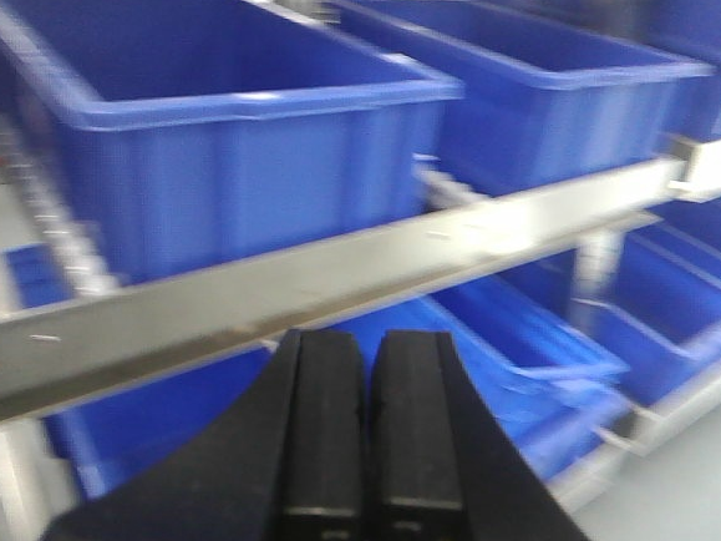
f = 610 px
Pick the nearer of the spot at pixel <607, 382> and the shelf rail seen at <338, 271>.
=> The shelf rail seen at <338, 271> is closer to the camera.
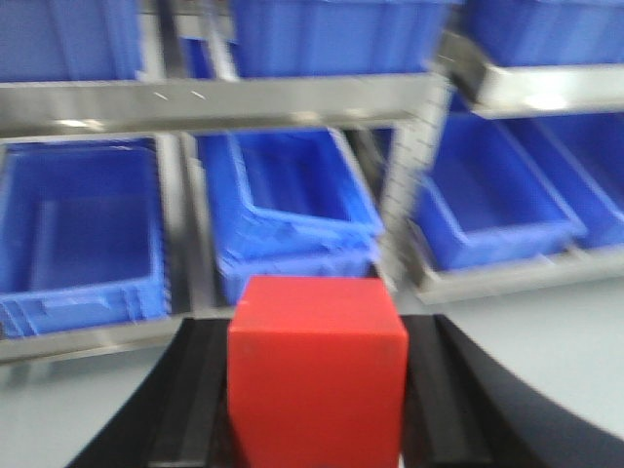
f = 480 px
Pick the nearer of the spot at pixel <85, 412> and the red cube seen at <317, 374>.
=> The red cube seen at <317, 374> is closer to the camera.
